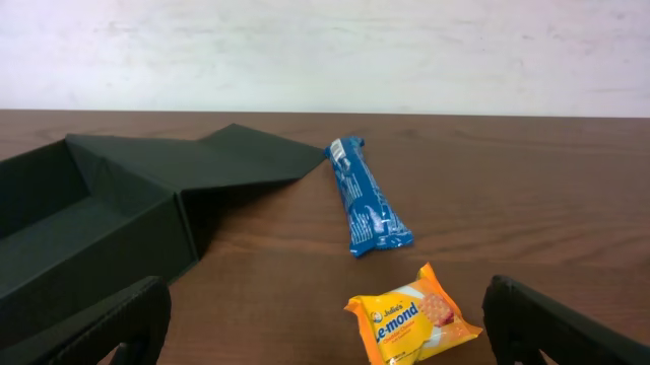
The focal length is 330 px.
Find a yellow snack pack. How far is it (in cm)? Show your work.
Position in the image: (413, 325)
Edges: (362, 341), (452, 300)
Size in pixels = √((452 − 362)² + (341 − 300)²) = 99 px
Physical size ≈ 7.5 cm
Distance = focal length × physical size ÷ size in pixels = 330 × 7.5 ÷ 99 = 25.0 cm
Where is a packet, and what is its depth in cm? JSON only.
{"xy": [380, 232], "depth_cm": 29.9}
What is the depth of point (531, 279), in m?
0.286
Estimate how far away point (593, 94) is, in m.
0.560
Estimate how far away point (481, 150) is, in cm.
47.8
